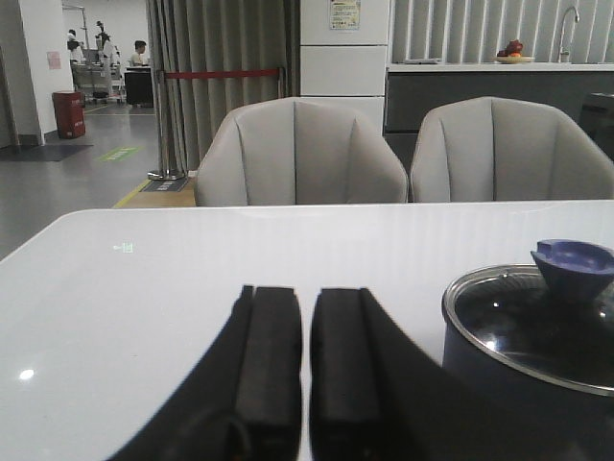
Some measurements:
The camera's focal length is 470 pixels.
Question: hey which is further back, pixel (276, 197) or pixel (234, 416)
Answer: pixel (276, 197)

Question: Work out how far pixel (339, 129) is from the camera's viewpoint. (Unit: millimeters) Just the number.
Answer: 1165

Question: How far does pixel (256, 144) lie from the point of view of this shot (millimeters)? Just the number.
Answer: 1151

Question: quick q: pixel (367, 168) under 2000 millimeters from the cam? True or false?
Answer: True.

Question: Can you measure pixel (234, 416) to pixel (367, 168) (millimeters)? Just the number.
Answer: 1072

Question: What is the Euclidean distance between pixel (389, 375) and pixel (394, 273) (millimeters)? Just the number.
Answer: 551

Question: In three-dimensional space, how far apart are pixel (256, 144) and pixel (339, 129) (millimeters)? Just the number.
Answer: 207

